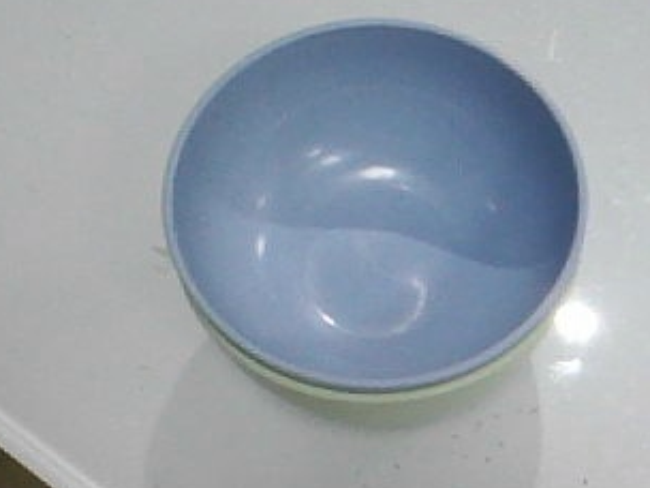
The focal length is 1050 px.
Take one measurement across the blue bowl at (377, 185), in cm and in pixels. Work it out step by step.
Physical span: about 13.3 cm
Opposite edges: (165, 207), (582, 207)
Apparent span = 582 - 165 = 417 px
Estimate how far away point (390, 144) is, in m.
0.391
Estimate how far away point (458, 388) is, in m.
0.323
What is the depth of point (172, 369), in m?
0.391
